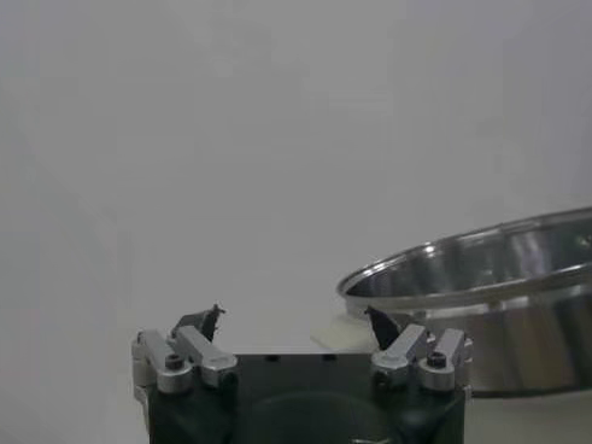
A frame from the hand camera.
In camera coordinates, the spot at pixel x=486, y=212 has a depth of 0.768m.
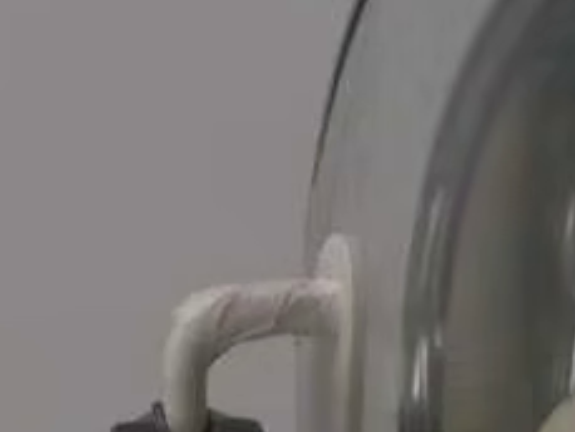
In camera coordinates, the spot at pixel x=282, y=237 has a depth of 0.569m.
